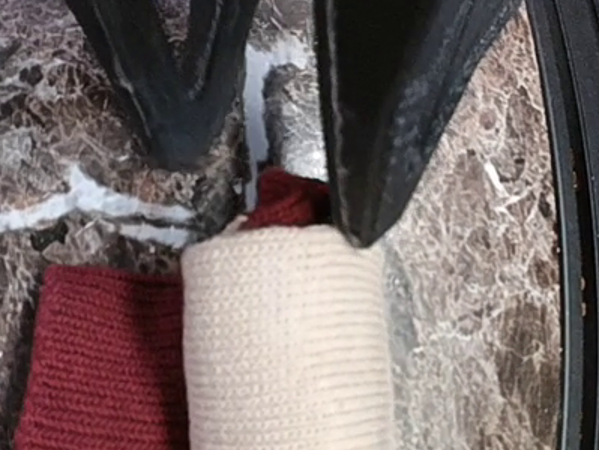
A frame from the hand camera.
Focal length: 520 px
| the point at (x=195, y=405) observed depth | 0.08 meters |
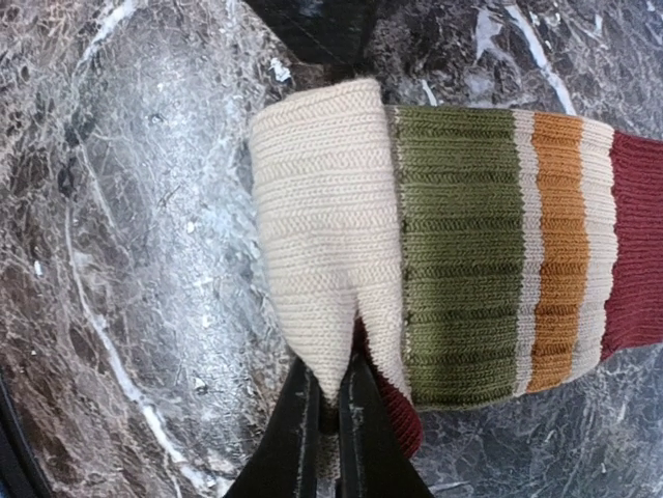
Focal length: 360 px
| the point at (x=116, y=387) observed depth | 0.10 meters |
